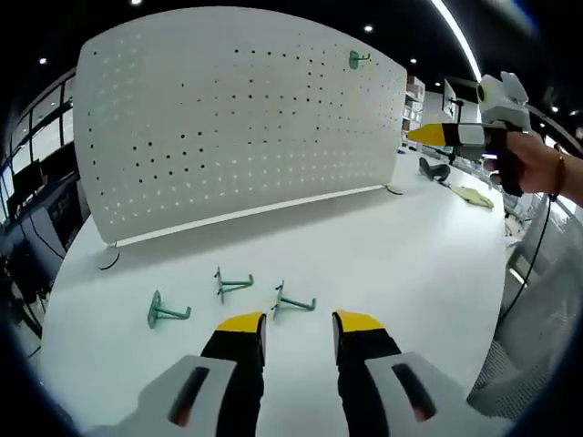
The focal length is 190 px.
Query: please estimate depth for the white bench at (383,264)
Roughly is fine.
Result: Approximately 0.25 m.
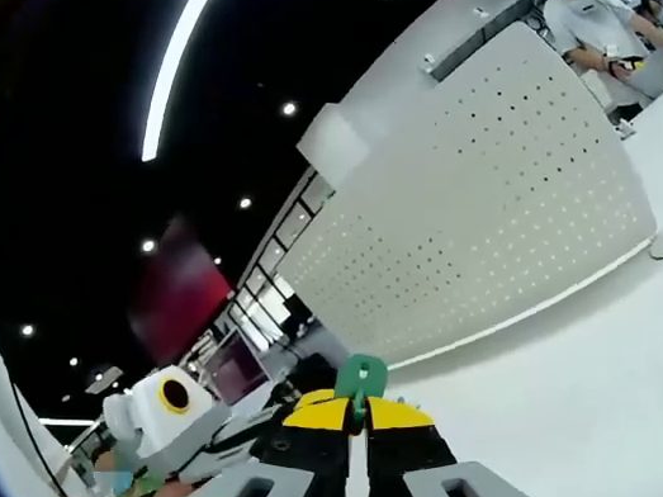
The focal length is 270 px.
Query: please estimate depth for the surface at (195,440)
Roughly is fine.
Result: Approximately 0.13 m.
